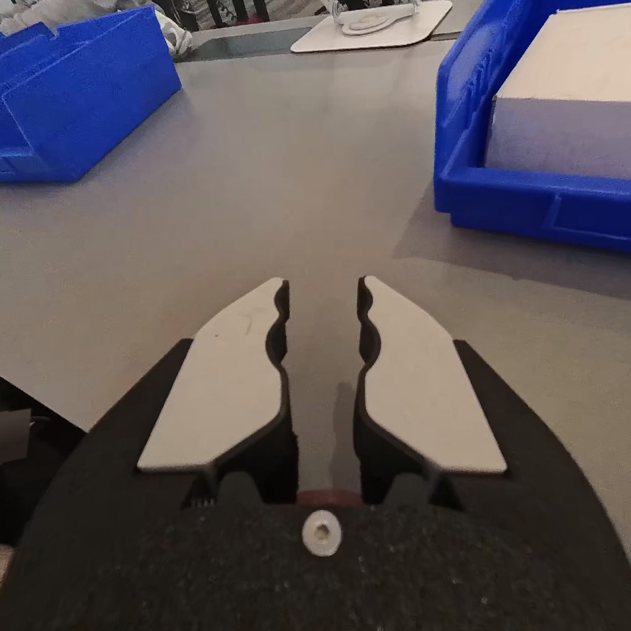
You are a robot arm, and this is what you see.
Say which is more distant from the camera: the spot at pixel (607, 179) or the spot at pixel (621, 478).
the spot at pixel (607, 179)

Measured from the camera, is the spot at pixel (321, 114) farther than the spot at pixel (508, 307)? Reply YES or NO.
YES

What's the camera depth reading for the spot at pixel (203, 347)? No need to be exact.
about 4 inches

distance camera the spot at pixel (3, 396)
No need to be exact.
about 12 inches

Depth of the spot at pixel (5, 98) from the viewer? No need to be exact.
about 13 inches

How far is the spot at pixel (5, 98) to the spot at pixel (607, 179)? No need to be exact.
about 20 inches

